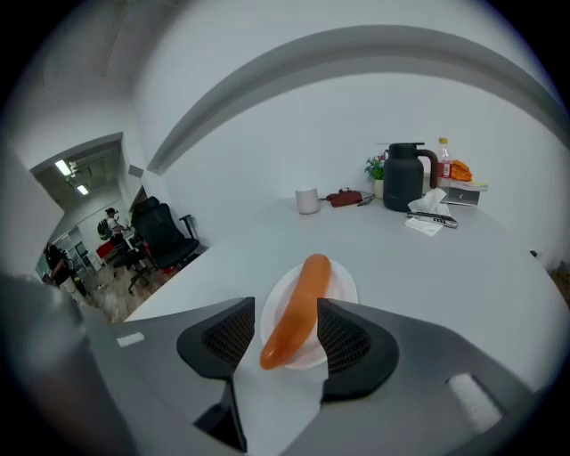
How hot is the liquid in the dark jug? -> The photo can't show the temperature of anything inside the jug.
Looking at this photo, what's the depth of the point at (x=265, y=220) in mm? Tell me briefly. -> 529 millimeters from the camera.
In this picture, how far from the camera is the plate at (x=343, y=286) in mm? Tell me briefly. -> It's about 188 millimeters away.
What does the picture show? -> A gripper's black fingers reach toward a sausage-shaped item on a white plate on a white table, with a cup, a dark jug, a plant and a bottle further back and an office area to the left.
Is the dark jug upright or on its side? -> The dark jug is standing upright.
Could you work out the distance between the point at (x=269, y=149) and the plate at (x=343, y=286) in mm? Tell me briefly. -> 724 millimeters
